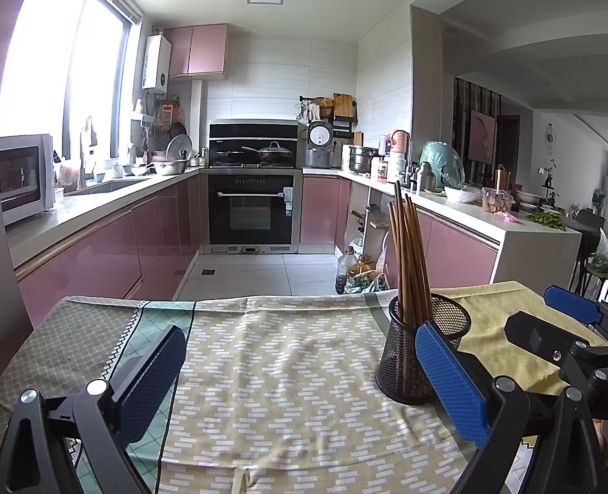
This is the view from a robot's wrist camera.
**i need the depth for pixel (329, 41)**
253 centimeters

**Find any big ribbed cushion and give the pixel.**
Not found

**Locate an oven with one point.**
(251, 215)

